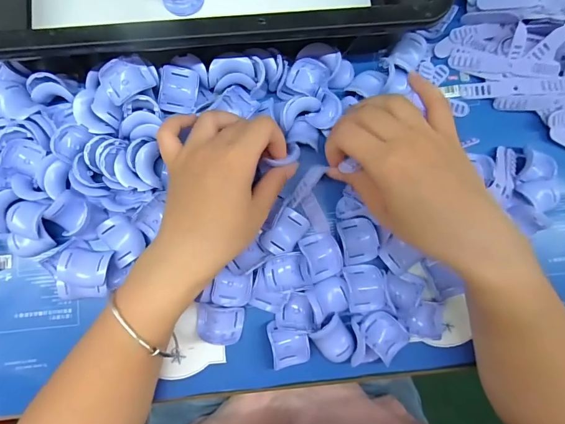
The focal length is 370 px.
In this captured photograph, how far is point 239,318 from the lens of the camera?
311 millimetres

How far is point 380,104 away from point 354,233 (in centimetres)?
11.0

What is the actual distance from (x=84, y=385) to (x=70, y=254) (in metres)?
0.10

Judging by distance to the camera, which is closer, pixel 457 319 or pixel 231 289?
pixel 231 289

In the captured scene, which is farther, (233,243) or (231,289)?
(231,289)

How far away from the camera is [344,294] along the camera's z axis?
12.31 inches

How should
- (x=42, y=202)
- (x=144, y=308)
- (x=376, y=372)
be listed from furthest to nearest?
(x=376, y=372) > (x=42, y=202) > (x=144, y=308)

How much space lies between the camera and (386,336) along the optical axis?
318 mm

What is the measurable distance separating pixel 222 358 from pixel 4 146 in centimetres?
24.6

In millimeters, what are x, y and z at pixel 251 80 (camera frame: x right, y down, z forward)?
(-27, -110, 303)

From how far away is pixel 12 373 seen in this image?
0.29 metres

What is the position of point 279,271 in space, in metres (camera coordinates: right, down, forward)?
(-0.004, 0.049, 0.314)

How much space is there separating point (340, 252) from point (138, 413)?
0.19 m

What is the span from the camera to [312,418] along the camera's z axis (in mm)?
376

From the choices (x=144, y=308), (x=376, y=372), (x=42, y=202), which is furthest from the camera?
(x=376, y=372)

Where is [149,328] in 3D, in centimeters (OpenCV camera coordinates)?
(-8.7, 7.6, 23.9)

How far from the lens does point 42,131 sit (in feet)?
0.90

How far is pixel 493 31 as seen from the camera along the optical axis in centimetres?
34.6

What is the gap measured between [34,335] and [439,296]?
1.107 ft

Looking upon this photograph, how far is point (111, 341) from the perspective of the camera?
23.8 centimetres

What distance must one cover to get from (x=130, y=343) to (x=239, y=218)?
0.11 meters

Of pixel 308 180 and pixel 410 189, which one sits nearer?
pixel 410 189

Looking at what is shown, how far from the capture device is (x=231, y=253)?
0.837 ft
